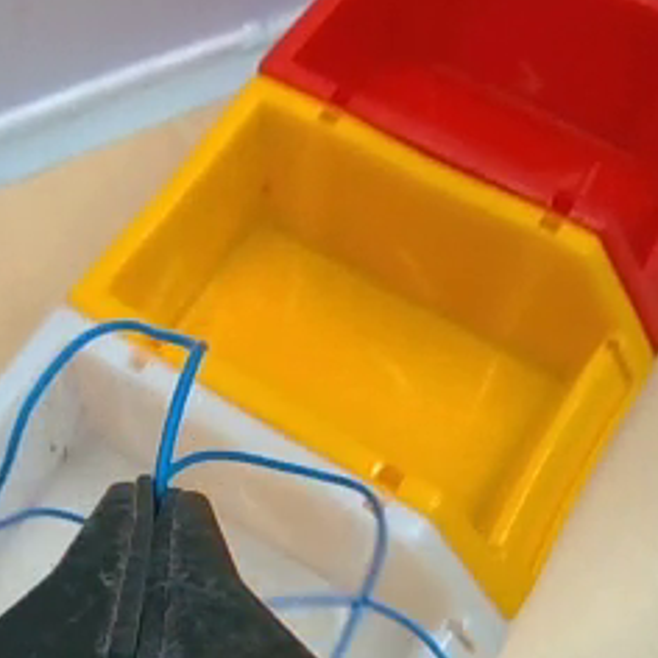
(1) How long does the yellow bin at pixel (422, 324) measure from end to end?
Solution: Estimated 18.0 cm.
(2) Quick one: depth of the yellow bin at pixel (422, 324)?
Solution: Maybe 44.6 cm.
